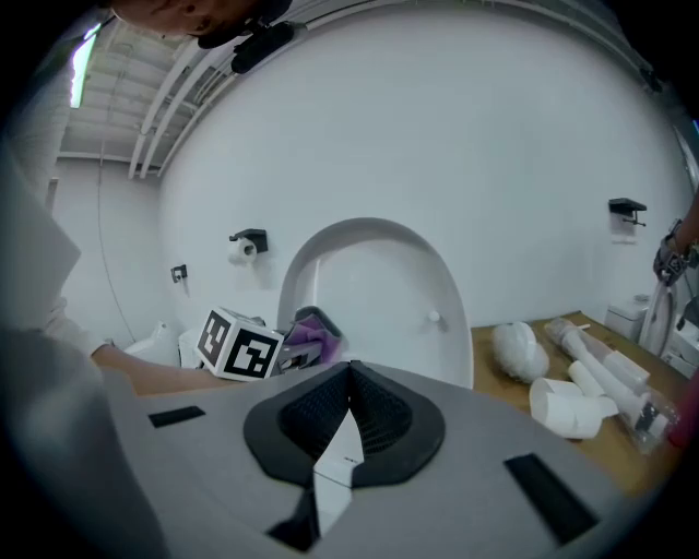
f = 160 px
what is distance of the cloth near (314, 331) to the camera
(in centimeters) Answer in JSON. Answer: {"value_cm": 29.7}
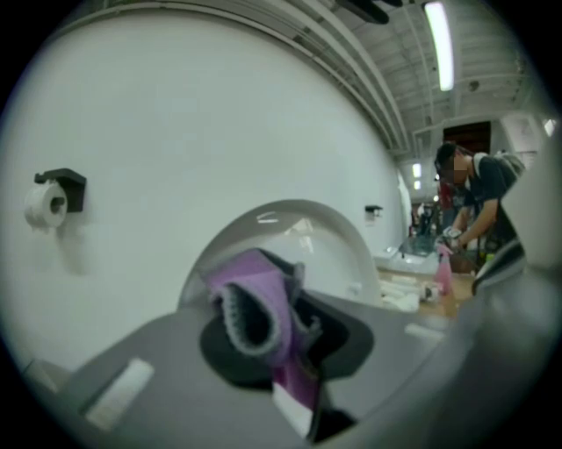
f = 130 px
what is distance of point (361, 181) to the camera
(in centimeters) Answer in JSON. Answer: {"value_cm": 103.0}
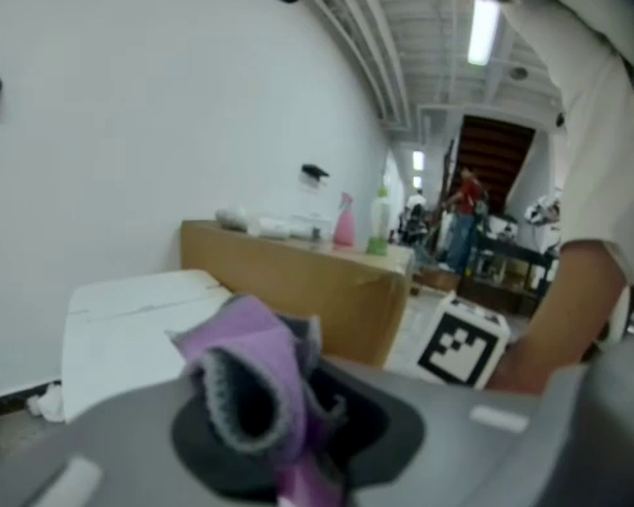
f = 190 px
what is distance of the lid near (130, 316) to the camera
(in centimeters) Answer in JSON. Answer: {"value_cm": 27.5}
